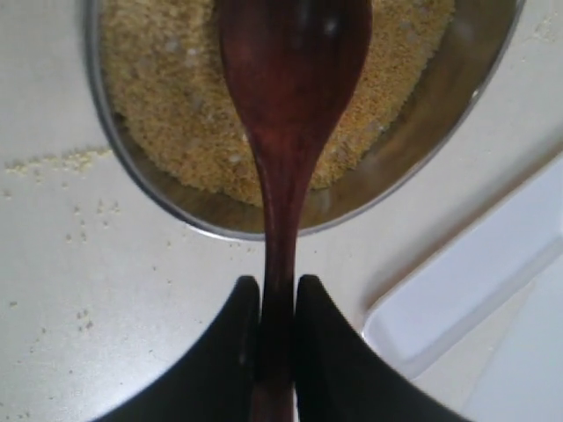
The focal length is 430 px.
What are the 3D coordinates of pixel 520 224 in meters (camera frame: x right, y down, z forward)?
(0.227, 0.030, 0.412)

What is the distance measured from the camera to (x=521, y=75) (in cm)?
28.3

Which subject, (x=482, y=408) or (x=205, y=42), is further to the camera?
(x=482, y=408)

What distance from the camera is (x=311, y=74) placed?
0.335ft

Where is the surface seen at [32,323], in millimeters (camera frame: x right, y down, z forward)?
(-113, 60, 200)

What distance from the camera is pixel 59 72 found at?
0.149 metres

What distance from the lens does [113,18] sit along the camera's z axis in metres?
0.100

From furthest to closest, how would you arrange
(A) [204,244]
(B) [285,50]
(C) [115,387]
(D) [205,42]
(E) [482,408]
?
(E) [482,408]
(C) [115,387]
(A) [204,244]
(D) [205,42]
(B) [285,50]

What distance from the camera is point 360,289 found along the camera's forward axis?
1.094 feet

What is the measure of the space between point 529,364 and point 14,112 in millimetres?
652

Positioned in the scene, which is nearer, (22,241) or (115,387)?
(22,241)

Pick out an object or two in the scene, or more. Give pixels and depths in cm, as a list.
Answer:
- millet (159, 105): 12.2 cm
- wooden spoon (295, 61): 10.1 cm
- white tray (475, 291): 45.0 cm
- round metal bowl (440, 115): 16.9 cm

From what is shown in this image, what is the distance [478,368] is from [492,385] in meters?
0.048

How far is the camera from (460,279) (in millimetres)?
413

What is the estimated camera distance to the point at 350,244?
0.962ft

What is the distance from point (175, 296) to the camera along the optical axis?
0.776 feet

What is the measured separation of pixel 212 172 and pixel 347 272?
0.629 ft

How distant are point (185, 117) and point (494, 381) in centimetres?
68.2
